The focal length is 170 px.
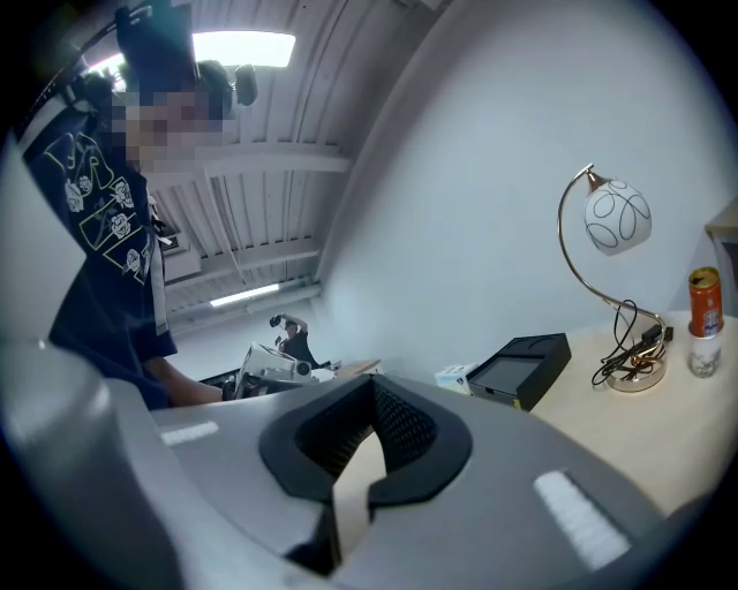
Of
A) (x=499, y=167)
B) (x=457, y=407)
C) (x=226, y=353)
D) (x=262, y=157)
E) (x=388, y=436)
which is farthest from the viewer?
(x=226, y=353)

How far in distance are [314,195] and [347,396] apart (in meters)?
3.032

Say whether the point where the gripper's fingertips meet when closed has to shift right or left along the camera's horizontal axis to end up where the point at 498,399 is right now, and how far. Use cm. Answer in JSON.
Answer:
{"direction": "right", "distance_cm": 33.1}

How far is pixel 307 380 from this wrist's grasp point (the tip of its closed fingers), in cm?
14.3

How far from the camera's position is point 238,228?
234.1cm

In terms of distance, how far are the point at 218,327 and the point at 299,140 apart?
15.443 ft

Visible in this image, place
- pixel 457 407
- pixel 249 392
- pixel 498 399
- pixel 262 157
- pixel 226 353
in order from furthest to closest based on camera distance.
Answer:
1. pixel 226 353
2. pixel 262 157
3. pixel 498 399
4. pixel 249 392
5. pixel 457 407

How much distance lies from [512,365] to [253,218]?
3.276 meters

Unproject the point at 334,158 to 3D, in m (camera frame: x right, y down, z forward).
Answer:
(-0.402, -1.553, 1.686)

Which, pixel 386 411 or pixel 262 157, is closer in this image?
pixel 386 411

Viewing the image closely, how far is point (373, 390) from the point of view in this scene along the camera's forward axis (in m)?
0.096

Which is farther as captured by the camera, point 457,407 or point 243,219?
point 243,219

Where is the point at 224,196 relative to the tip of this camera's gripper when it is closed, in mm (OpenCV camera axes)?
(-1898, -1324, 1598)

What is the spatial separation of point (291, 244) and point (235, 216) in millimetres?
1259

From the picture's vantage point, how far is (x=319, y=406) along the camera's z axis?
0.214 feet

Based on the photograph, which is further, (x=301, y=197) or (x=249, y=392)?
(x=301, y=197)

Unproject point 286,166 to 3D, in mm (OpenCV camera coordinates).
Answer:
(-896, -1365, 1521)

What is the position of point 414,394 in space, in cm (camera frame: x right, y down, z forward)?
(2.2, 4.9, 7.6)

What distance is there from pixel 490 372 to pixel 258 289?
4628 mm

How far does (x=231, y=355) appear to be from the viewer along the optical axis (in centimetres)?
364.4

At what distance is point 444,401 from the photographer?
67 millimetres

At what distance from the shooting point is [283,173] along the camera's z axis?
1884 millimetres

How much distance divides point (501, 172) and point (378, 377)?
1.354 m

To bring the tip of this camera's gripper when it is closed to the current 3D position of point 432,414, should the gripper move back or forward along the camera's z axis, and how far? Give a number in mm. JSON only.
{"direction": "back", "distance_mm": 47}

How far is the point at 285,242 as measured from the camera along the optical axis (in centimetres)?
324.7

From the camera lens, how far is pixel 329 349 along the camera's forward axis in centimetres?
457.1

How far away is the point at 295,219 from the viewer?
9.216ft
